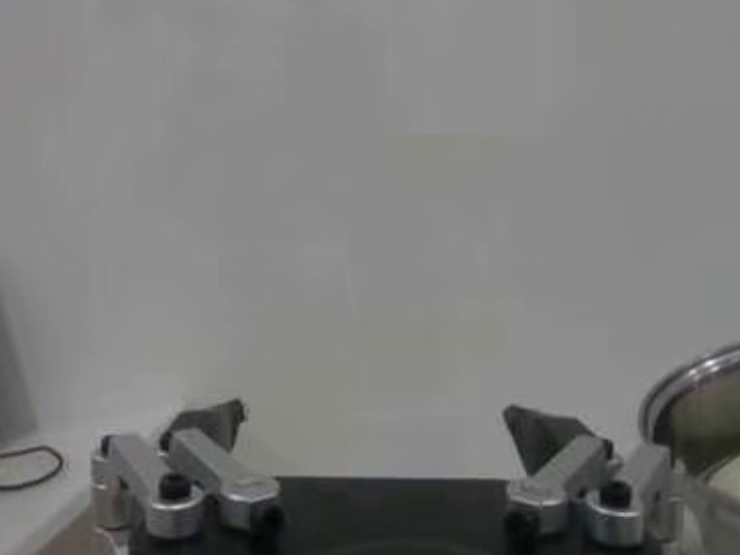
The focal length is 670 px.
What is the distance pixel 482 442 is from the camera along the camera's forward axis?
751 millimetres

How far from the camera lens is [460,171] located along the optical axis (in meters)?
0.72

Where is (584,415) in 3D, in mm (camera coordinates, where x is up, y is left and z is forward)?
(-146, -228, 724)

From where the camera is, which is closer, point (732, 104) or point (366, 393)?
point (732, 104)

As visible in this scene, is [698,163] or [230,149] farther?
[230,149]

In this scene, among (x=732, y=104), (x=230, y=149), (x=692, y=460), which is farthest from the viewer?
(x=230, y=149)

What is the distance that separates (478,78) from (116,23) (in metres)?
0.44

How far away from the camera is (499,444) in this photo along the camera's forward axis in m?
0.75

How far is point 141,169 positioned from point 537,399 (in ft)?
1.75

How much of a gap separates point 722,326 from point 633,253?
4.43 inches

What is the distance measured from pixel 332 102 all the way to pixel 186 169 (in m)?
0.20

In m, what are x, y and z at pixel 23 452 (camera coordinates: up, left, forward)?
(-0.195, 0.388, 0.740)

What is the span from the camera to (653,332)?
27.45 inches

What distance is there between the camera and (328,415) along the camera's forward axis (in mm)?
784

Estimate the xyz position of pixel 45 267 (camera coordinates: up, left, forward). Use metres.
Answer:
(0.013, 0.416, 0.841)

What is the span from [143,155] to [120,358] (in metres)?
0.25

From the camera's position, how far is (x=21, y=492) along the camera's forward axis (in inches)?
24.23

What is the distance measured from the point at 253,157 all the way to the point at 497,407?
39.3 cm

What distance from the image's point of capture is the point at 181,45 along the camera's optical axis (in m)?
0.77

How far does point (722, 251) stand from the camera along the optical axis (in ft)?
2.21

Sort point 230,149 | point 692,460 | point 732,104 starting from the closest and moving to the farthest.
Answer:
point 692,460
point 732,104
point 230,149

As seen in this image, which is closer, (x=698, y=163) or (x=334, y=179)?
(x=698, y=163)

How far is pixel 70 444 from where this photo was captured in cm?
74.8
